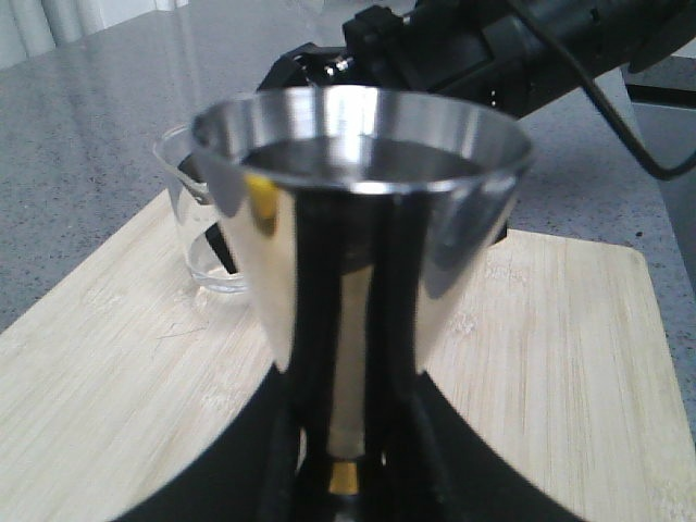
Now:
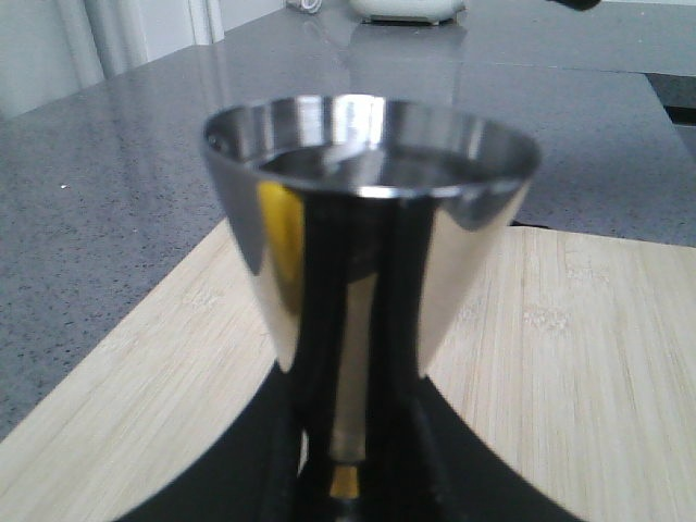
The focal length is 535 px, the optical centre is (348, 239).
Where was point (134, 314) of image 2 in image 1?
[29, 314]
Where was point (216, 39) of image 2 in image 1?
[180, 4]
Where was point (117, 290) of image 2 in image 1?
[27, 284]
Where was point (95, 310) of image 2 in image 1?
[1, 305]
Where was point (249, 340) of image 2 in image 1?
[144, 344]
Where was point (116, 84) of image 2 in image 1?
[68, 52]
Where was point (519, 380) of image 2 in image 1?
hidden
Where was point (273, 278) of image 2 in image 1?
moved
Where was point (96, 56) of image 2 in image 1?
[44, 22]
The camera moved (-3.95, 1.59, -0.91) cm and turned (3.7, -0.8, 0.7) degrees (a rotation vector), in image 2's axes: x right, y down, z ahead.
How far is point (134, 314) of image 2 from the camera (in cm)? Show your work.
In image 1: (29, 314)
Lens distortion: small
Corrected for the turn = (29, 314) rotated by (-3.7, 0.8, -0.7) degrees = (37, 353)
Parallax in x = 37 - 134 = -97 px
Pixels from centre = 37 - 348 = -311 px
Depth = (focal length · move right - pixels from centre · move ahead) / parallax = (535 · (-3.95) - (-311) · (-0.91)) / (-97) = (-2113.25 - 283.01) / (-97) = -2396.26 / (-97) = 24.7 cm
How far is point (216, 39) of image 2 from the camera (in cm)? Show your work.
In image 1: (180, 4)
Lens distortion: small
Corrected for the turn = (180, 4) rotated by (-3.7, 0.8, -0.7) degrees = (190, 47)
Parallax in x = 190 - 216 = -26 px
Pixels from centre = 190 - 348 = -158 px
Depth = (focal length · move right - pixels from centre · move ahead) / parallax = (535 · (-3.95) - (-158) · (-0.91)) / (-26) = (-2113.25 - 143.78) / (-26) = -2257.03 / (-26) = 86.8 cm
